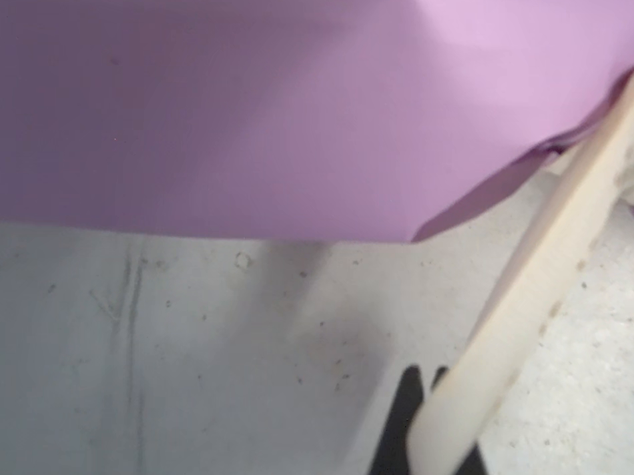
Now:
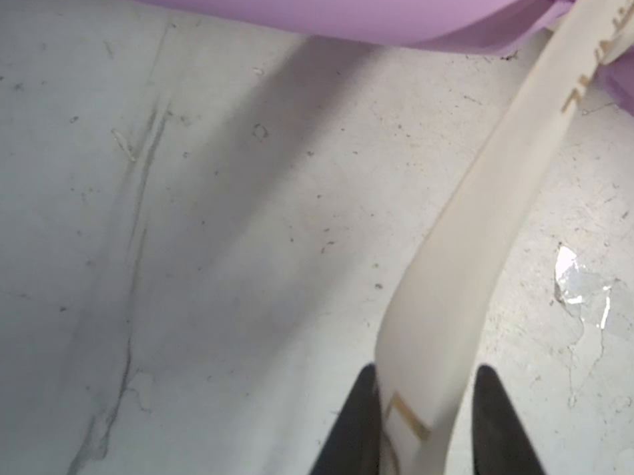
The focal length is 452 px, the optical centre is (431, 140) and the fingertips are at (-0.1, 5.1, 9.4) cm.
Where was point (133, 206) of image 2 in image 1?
[124, 371]
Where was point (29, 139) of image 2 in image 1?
[13, 318]
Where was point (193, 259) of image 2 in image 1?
[196, 420]
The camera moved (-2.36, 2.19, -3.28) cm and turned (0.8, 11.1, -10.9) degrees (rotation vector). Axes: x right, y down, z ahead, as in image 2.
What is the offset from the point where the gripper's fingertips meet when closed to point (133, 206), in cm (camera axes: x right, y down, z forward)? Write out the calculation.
In image 1: (124, 371)
Lens distortion: small
Without the rotation = (124, 371) rotated by (-0.8, -11.1, 10.9) degrees = (-79, 339)
Shift in x = -79 - 133 = -212 px
Pixels from centre = -79 - 431 = -510 px
Depth = (focal length * move right - pixels from centre * move ahead) / shift = (452 * (-2.36) - (-510) * (-3.28)) / (-212) = (-1066.72 - 1672.8) / (-212) = -2739.52 / (-212) = 12.9 cm
Right of the camera = (x - centre x) * depth / focal length = (133 - 431) * 12.9 / 452 = -8.5 cm
Down from the camera = (y - centre y) * depth / focal length = (206 - 140) * 12.9 / 452 = 1.9 cm
Offset = (right, down, depth) - fingertips = (-8.5, 1.9, 12.9) - (-0.1, 5.1, 9.4) = (-8.4, -3.2, 3.5) cm
Is that point where the fingertips would close? no
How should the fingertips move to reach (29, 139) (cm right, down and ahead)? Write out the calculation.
In image 1: (13, 318)
Lens distortion: small
Without the rotation = (13, 318) rotated by (-0.8, -11.1, 10.9) degrees = (-229, 258)
Shift in x = -229 - 29 = -258 px
Pixels from centre = -229 - 431 = -660 px
Depth = (focal length * move right - pixels from centre * move ahead) / shift = (452 * (-2.36) - (-660) * (-3.28)) / (-258) = (-1066.72 - 2164.8) / (-258) = -3231.52 / (-258) = 12.5 cm
Right of the camera = (x - centre x) * depth / focal length = (29 - 431) * 12.5 / 452 = -11.1 cm
Down from the camera = (y - centre y) * depth / focal length = (139 - 140) * 12.5 / 452 = 0.0 cm
Offset = (right, down, depth) - fingertips = (-11.1, 0.0, 12.5) - (-0.1, 5.1, 9.4) = (-11.0, -5.1, 3.1) cm
Is that point where the fingertips would close? no
